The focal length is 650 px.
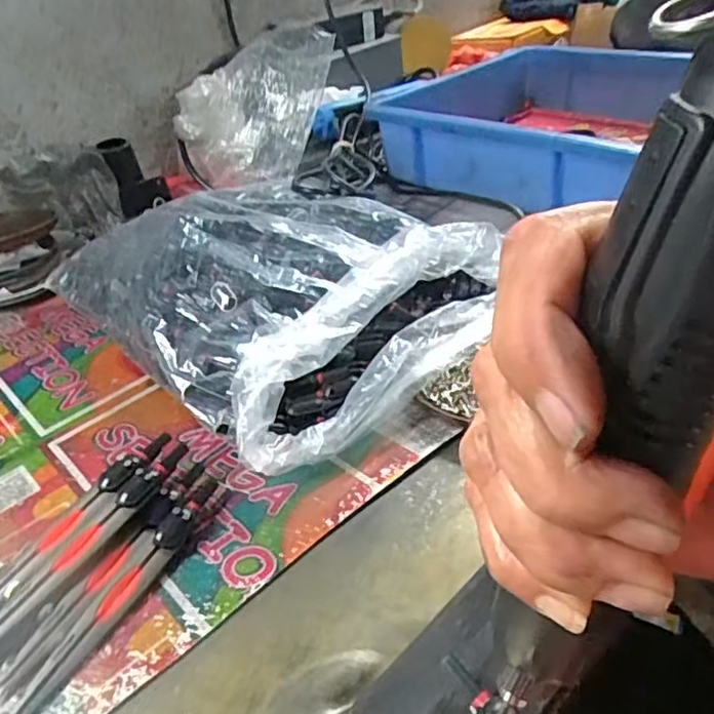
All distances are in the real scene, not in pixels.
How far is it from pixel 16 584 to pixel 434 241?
305 millimetres

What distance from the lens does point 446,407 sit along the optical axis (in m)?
0.357

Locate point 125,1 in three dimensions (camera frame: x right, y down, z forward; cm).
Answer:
(-22.8, -35.0, 63.9)

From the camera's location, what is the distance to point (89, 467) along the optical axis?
36.8 cm

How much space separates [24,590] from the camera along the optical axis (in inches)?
11.36

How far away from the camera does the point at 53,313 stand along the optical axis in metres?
0.523

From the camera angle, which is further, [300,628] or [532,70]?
[532,70]

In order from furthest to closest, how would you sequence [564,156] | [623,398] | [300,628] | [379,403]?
[564,156]
[379,403]
[300,628]
[623,398]

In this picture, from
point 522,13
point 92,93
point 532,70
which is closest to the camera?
point 92,93

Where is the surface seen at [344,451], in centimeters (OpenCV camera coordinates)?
(-0.7, 5.2, 35.3)

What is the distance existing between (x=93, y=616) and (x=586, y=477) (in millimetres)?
240

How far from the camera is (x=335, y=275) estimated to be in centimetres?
42.7

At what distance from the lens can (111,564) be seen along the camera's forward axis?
29.8cm

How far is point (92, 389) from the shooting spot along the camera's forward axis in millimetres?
431

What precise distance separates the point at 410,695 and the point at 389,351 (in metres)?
0.181

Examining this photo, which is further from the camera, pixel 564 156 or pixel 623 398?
pixel 564 156

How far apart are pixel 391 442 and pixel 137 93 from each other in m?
0.525

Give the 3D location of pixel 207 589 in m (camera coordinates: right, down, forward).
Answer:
(-0.067, 0.105, 0.292)

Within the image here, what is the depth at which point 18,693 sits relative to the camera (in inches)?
10.23

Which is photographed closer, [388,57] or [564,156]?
[564,156]

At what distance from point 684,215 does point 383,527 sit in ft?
0.772

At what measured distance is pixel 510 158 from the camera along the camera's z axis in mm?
557

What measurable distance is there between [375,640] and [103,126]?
1.955ft
